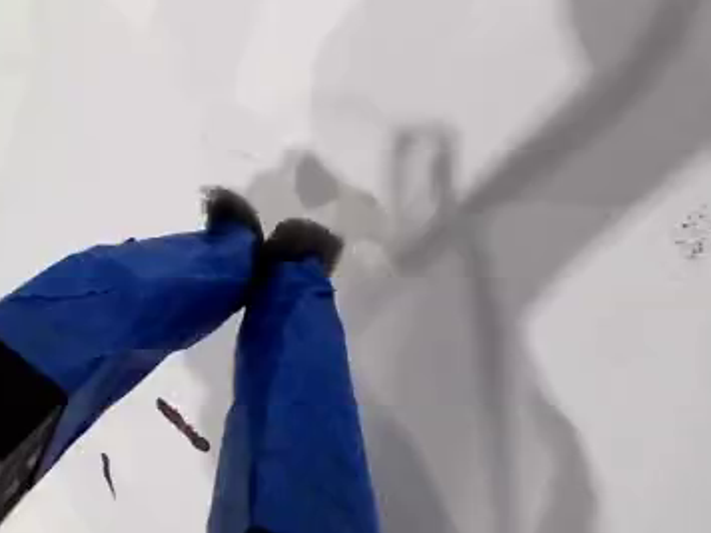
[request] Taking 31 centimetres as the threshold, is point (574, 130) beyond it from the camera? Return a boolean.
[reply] False
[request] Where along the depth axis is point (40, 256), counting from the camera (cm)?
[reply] 23.4 centimetres.
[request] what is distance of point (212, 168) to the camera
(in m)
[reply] 0.207 metres.
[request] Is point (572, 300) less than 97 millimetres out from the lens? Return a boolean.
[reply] False
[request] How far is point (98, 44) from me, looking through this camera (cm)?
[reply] 22.0 centimetres.
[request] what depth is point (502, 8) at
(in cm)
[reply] 17.5 centimetres.
